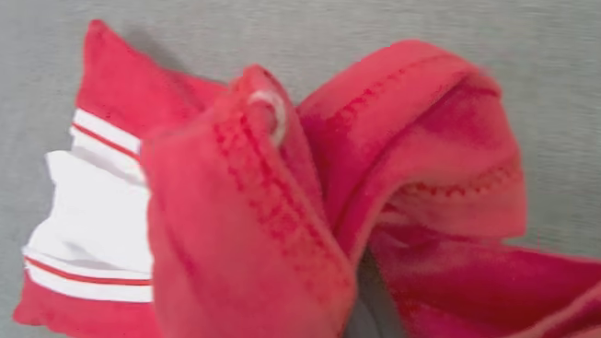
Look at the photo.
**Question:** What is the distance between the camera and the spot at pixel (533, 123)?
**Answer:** 210 mm

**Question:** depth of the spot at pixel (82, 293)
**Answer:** 253 mm

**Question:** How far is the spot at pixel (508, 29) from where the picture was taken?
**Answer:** 221 mm

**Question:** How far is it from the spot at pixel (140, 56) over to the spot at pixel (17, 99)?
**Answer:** 131 mm

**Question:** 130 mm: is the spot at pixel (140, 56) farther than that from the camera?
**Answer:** yes

